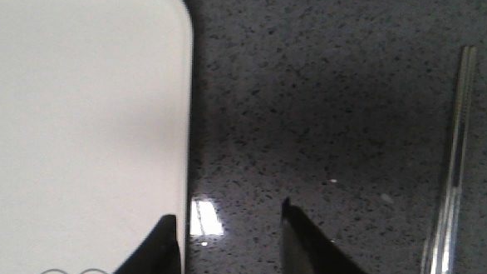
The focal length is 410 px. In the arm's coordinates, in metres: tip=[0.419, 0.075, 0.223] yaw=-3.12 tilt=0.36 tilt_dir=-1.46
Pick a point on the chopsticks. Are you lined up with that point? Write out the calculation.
Chopsticks: pixel (451, 188)
Going straight down, the gripper lands at: (238, 186)
Gap right in the image: about 0.115 m
Gap up in the image: about -0.002 m
Image right, in the arm's axes = (cos(yaw), sin(yaw)) = (cos(-3.12), sin(-3.12)) = (-1.000, -0.022)
Image up, in the arm's axes = (-sin(yaw), cos(yaw)) = (0.022, -1.000)
Move = gap right * image right + gap up * image up = 0.115 * (-1.000, -0.022) + (-0.002) * (0.022, -1.000) = (-0.115, -0.001) m
Goal = tip + move = (0.419, 0.075) + (-0.115, -0.001) = (0.304, 0.074) m
Length of the move = sqrt((-0.115)^2 + (-0.001)^2) = 0.115 m
Lined up (within 0.02 m)? 0.115 >= 0.02, so no
